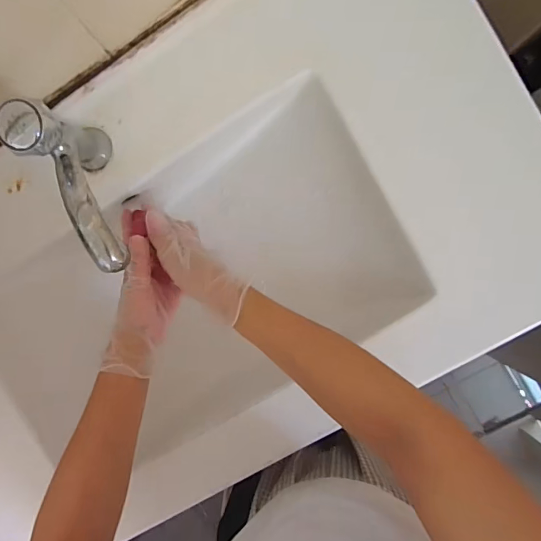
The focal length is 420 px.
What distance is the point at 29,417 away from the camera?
0.452 metres

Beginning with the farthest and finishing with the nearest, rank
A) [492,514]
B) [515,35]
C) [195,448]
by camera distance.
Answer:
[515,35]
[195,448]
[492,514]

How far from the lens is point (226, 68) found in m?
0.468

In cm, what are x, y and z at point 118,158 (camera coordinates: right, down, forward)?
(-16.9, -12.2, 44.8)

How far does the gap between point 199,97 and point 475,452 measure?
424 millimetres

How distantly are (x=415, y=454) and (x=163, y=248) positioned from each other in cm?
27.6

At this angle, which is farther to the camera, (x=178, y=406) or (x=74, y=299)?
(x=178, y=406)

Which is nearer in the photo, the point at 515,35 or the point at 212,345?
the point at 212,345

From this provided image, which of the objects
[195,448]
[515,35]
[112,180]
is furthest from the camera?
[515,35]

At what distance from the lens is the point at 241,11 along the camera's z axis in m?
0.442

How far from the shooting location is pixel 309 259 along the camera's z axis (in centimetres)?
52.0

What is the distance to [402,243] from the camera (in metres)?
0.445

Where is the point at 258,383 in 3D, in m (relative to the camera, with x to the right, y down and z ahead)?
(-0.018, 0.143, 0.514)

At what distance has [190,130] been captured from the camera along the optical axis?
1.575 ft

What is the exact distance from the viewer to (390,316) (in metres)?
0.478

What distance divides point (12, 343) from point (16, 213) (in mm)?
151

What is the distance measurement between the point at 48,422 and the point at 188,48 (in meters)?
0.438

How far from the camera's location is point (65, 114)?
432 mm

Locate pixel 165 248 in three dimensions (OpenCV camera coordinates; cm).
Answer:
(-10.5, -2.1, 40.2)

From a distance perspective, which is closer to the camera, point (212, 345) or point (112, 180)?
point (112, 180)

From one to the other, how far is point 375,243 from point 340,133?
4.79 inches

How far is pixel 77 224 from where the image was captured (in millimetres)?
344

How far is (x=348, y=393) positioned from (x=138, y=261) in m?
0.231
